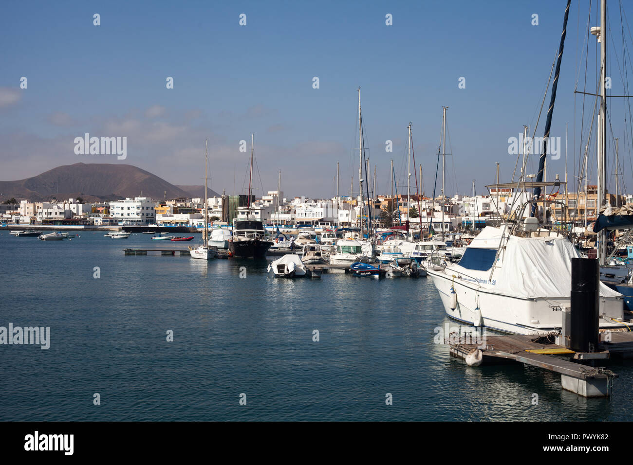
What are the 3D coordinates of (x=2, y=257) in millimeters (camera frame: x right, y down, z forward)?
(-45160, 3603, 78000)

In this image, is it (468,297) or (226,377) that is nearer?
(226,377)

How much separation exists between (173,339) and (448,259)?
34.4m

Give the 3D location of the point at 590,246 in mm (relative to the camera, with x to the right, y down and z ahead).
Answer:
(24422, 1281, 48406)

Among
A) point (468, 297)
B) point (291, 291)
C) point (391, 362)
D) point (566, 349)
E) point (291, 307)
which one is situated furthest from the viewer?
point (291, 291)

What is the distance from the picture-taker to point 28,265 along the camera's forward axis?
65125mm

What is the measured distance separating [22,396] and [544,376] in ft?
54.5

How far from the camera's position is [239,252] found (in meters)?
73.5

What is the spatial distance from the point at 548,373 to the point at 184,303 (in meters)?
23.9

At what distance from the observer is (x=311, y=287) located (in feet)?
144

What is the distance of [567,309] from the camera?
17844mm

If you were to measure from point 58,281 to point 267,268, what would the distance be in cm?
2173

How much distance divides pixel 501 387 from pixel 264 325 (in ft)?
45.8

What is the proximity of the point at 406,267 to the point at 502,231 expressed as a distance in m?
28.3

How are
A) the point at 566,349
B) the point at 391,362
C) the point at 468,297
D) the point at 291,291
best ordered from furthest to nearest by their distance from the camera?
1. the point at 291,291
2. the point at 468,297
3. the point at 391,362
4. the point at 566,349

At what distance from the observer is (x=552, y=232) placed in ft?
77.7

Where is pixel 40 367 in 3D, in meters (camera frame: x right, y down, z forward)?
(-10.08, 4.94, 19.84)

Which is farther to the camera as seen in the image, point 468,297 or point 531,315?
point 468,297

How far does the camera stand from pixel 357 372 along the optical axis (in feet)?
62.9

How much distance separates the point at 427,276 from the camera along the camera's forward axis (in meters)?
52.5

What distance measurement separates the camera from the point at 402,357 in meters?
21.2

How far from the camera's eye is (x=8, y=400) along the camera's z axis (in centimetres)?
1622

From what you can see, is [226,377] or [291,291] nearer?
[226,377]
